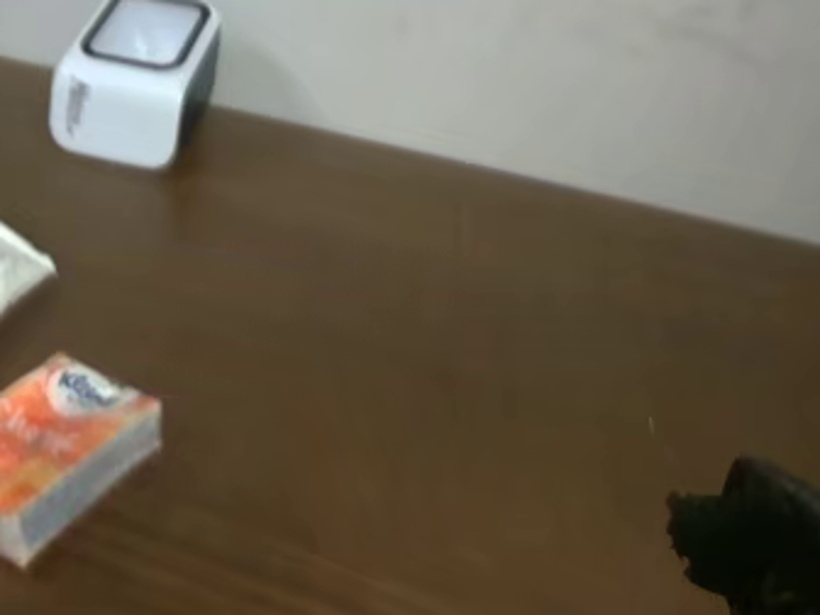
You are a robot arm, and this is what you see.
fingertips to the orange tissue pack: 21.9 cm.
